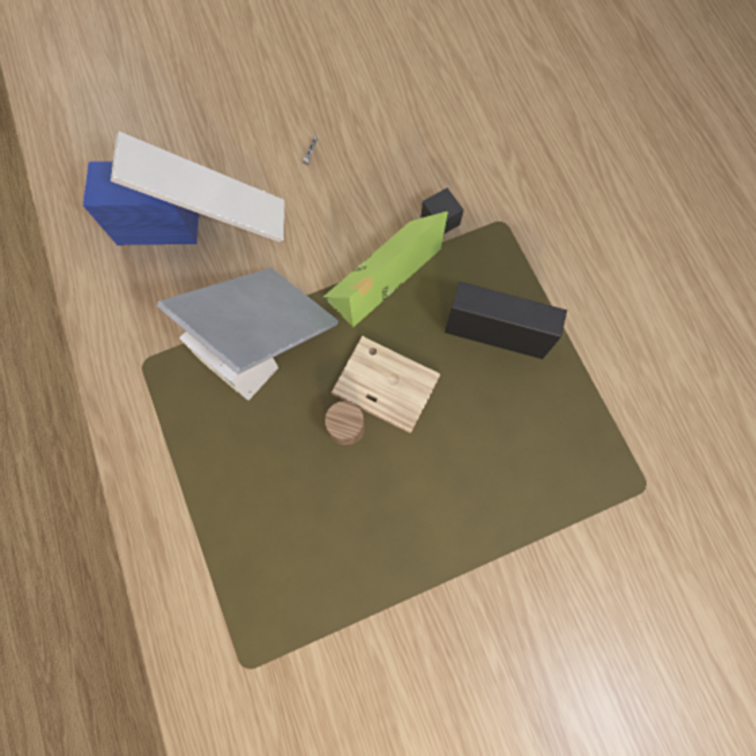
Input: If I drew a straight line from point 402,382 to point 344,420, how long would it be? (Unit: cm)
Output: approx. 7.3 cm
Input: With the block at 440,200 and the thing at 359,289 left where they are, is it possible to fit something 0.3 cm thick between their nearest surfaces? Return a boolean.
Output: true
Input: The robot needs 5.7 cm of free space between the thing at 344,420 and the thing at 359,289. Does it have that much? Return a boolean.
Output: true
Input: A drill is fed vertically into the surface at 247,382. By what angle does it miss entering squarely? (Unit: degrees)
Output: approx. 90 deg
